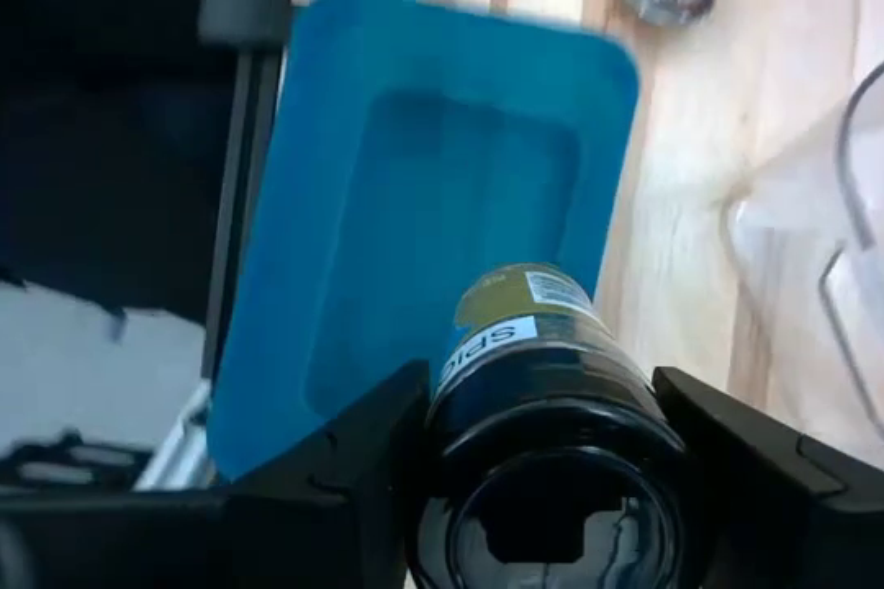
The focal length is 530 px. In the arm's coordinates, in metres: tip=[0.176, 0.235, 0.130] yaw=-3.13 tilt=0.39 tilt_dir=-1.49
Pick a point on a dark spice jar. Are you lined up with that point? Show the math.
Dark spice jar: at (527, 342)
Spot straight below the gripper: (546, 386)
Offset right in the picture: about -0.005 m
Offset up in the picture: about 0.010 m
Picture right, in the arm's axes = (cos(yaw), sin(yaw)) = (cos(-3.13), sin(-3.13)) = (-1.000, -0.012)
Picture up, in the arm's axes = (-sin(yaw), cos(yaw)) = (0.012, -1.000)
Move = offset right * picture right + offset up * picture up = -0.005 * (-1.000, -0.012) + 0.010 * (0.012, -1.000) = (0.005, -0.010) m
Target = tip + move = (0.176, 0.235) + (0.005, -0.010) = (0.181, 0.225) m
Distance to move = sqrt(0.005^2 + (-0.010)^2) = 0.011 m
Lined up (within 0.02 m)? 0.011 < 0.02, so yes
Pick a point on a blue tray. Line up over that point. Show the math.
Blue tray: at (413, 195)
Spot straight below the gripper: (546, 386)
Offset right in the picture: about -0.054 m
Offset up in the picture: about 0.072 m
Picture right, in the arm's axes = (cos(yaw), sin(yaw)) = (cos(-3.13), sin(-3.13)) = (-1.000, -0.012)
Picture up, in the arm's axes = (-sin(yaw), cos(yaw)) = (0.012, -1.000)
Move = offset right * picture right + offset up * picture up = -0.054 * (-1.000, -0.012) + 0.072 * (0.012, -1.000) = (0.055, -0.071) m
Target = tip + move = (0.176, 0.235) + (0.055, -0.071) = (0.231, 0.164) m
Distance to move = sqrt(0.055^2 + (-0.071)^2) = 0.090 m
Lined up to begin with (within 0.02 m)? 0.090 >= 0.02, so no
